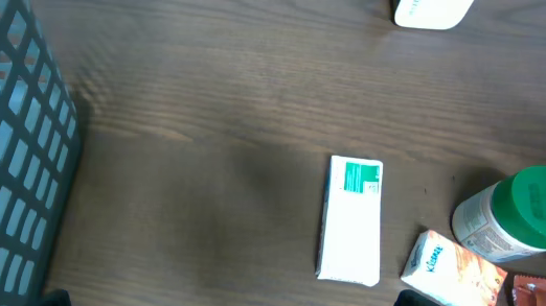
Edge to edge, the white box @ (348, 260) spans 2.0 in.
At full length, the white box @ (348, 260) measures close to 4.8 in.
